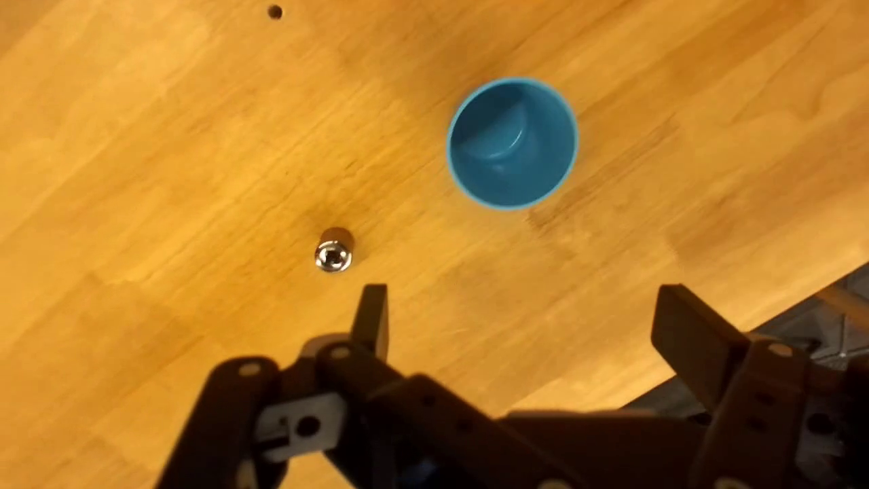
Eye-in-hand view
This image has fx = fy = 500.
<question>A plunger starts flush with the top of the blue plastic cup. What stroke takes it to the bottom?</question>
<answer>Around 3.1in.</answer>
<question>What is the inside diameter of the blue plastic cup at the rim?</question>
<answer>Around 2.8in.</answer>
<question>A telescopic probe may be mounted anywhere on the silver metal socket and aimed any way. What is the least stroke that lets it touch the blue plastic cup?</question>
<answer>Around 3.7in.</answer>
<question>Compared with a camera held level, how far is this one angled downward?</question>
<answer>Around 67°.</answer>
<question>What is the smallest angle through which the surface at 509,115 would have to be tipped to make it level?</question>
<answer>Around 5°.</answer>
